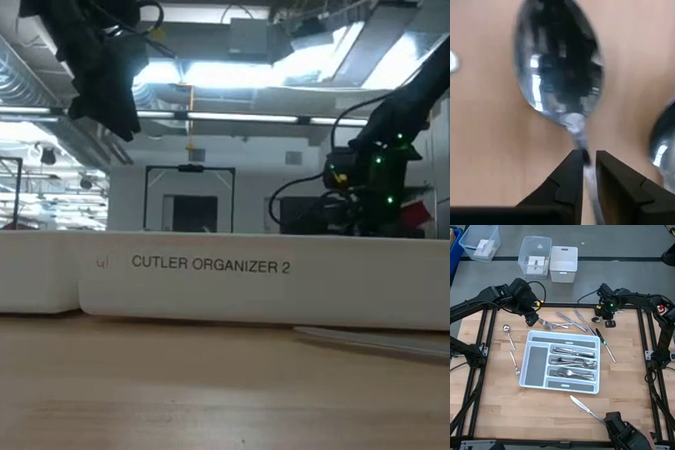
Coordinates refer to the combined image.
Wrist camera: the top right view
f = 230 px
With respect to the fingers, the spoon near <557, 66> is located on the left.
Relative to where the jaws point in the wrist view, the spoon near <557, 66> is 5 centimetres up.
